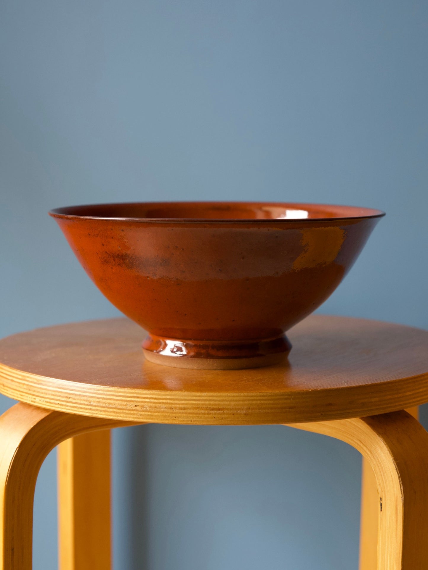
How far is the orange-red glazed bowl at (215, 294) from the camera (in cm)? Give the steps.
Endpoints: (49, 213), (383, 215)
Actual span ≈ 26.1 cm
Span in the image = √((383 - 49)² + (215 - 213)²) = 334 px
Focal length ≈ 1330 px
Distance = focal length · actual span / span in the image = 1330 · 26.1 / 334 = 103.9 cm
